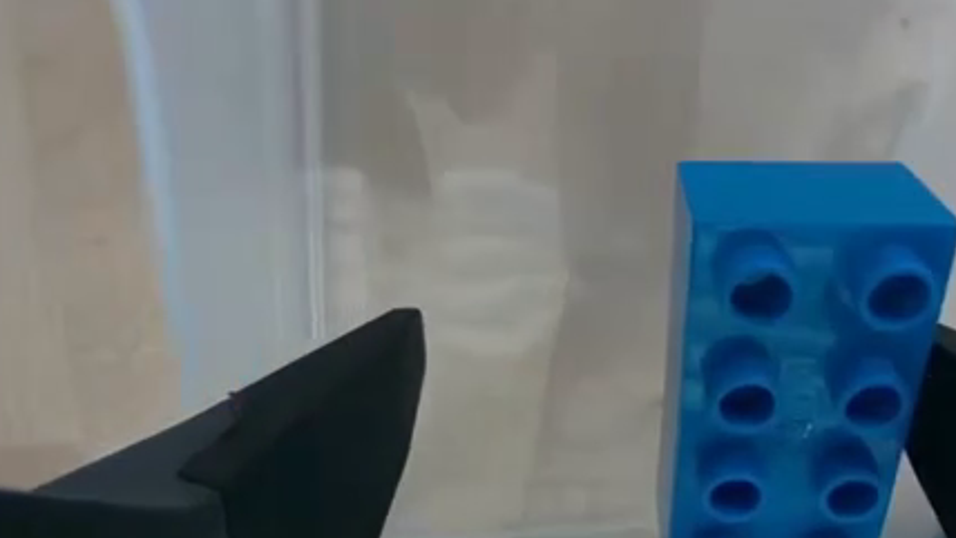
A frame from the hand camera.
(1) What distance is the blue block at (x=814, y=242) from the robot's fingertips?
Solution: 1.6 inches
